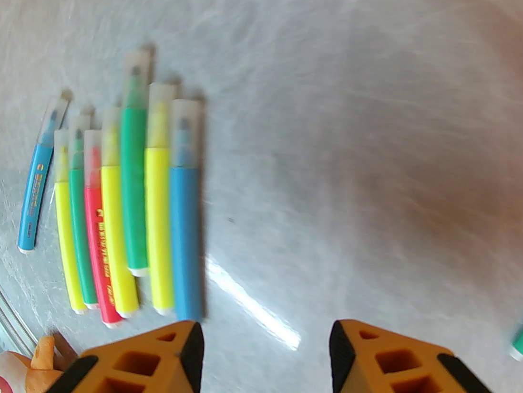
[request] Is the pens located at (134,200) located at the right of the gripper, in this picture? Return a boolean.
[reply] false
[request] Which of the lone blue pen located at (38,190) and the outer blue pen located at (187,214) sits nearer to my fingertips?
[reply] the outer blue pen
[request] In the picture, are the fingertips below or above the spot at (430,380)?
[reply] above
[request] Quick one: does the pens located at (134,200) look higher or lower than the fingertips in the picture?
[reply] higher
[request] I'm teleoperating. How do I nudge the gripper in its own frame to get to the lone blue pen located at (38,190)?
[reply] left 16.8 centimetres; down 2.1 centimetres; forward 11.0 centimetres
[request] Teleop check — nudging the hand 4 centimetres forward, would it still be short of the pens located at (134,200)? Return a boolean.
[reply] true
